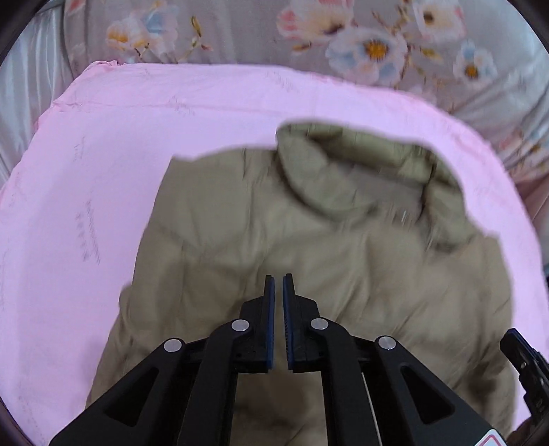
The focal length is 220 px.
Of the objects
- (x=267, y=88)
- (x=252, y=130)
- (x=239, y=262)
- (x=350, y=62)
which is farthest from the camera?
(x=350, y=62)

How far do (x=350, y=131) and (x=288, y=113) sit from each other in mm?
158

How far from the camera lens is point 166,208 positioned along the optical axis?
172 millimetres

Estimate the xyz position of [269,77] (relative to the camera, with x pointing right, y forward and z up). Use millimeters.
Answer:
(-12, 401, 321)

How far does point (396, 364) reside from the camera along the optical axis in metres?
0.05

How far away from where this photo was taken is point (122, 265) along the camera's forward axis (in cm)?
17.0

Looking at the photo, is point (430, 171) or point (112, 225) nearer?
point (112, 225)

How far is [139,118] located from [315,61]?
44.8 cm

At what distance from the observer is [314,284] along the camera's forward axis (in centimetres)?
14.6

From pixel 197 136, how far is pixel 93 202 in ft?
0.58

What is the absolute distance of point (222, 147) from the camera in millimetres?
284

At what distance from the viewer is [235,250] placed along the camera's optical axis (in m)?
0.16

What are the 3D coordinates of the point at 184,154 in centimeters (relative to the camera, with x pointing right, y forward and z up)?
(-12.3, 26.9, 9.4)

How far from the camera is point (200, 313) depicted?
13.3 cm

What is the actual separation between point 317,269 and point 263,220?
5.9cm

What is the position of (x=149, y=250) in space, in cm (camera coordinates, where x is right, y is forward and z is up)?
(-9.8, 15.0, -2.1)

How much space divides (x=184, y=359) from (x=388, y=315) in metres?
0.13

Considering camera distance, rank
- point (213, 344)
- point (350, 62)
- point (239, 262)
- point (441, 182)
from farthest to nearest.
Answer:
point (350, 62) > point (441, 182) > point (239, 262) > point (213, 344)

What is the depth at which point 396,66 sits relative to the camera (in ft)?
1.31

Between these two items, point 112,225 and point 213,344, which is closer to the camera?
point 213,344

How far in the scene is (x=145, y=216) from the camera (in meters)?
0.20

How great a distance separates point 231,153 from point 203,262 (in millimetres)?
129

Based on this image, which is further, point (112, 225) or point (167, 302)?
point (112, 225)
